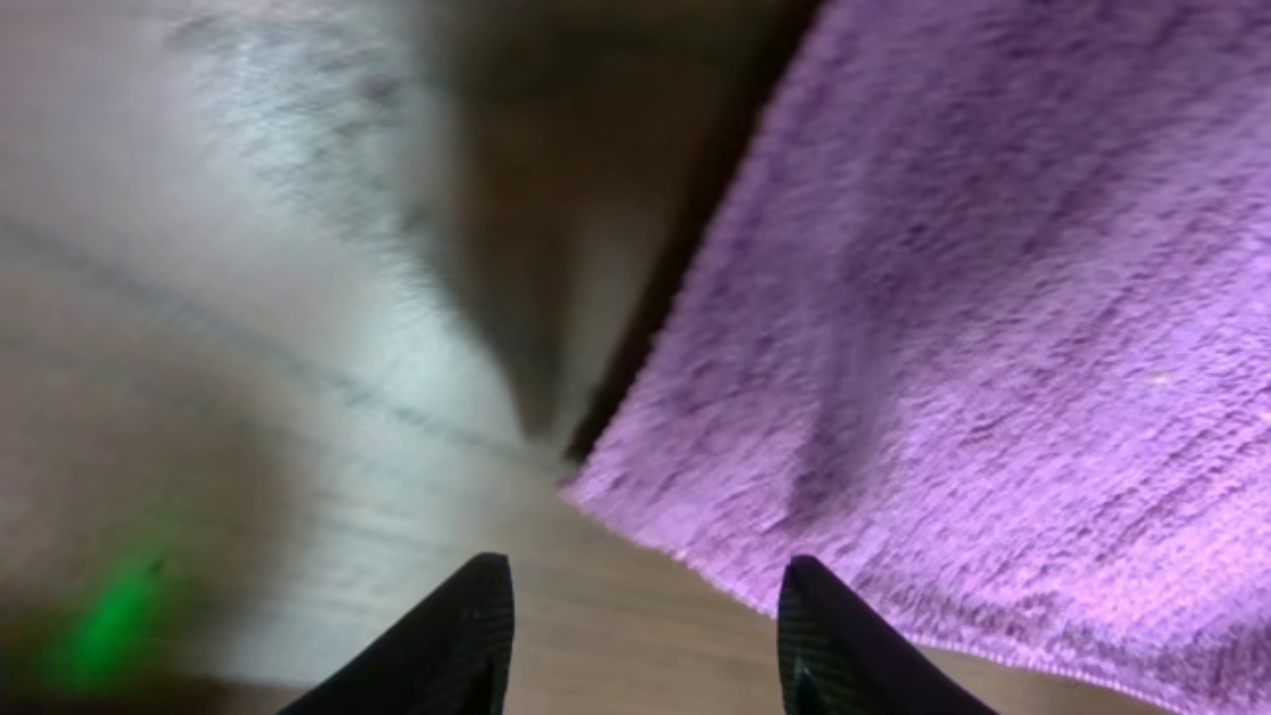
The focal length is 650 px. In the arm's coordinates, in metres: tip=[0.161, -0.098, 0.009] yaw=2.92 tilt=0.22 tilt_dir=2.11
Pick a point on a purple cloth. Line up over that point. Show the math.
Purple cloth: pixel (950, 398)
Where the gripper would land: (616, 477)
Error right in the image ≈ 0.059 m
Error up in the image ≈ 0.012 m
Image right, in the arm's axes = (cos(yaw), sin(yaw)) = (cos(2.92), sin(2.92)) = (-0.976, 0.220)
Image up, in the arm's axes = (-sin(yaw), cos(yaw)) = (-0.220, -0.976)
Move = error right · image right + error up · image up = 0.059 · (-0.976, 0.220) + 0.012 · (-0.220, -0.976) = (-0.060, 0.001) m
Goal = tip + move = (0.161, -0.098) + (-0.060, 0.001) = (0.101, -0.097) m
Length of the move = √((-0.060)² + 0.001²) = 0.060 m
Lined up before moving (within 0.02 m)? 0.060 ≥ 0.02, so no
